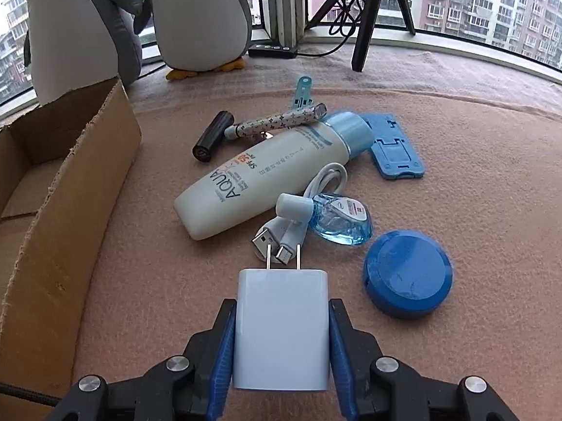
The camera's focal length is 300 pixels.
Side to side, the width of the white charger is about 0.034 m.
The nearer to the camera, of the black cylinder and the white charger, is the white charger.
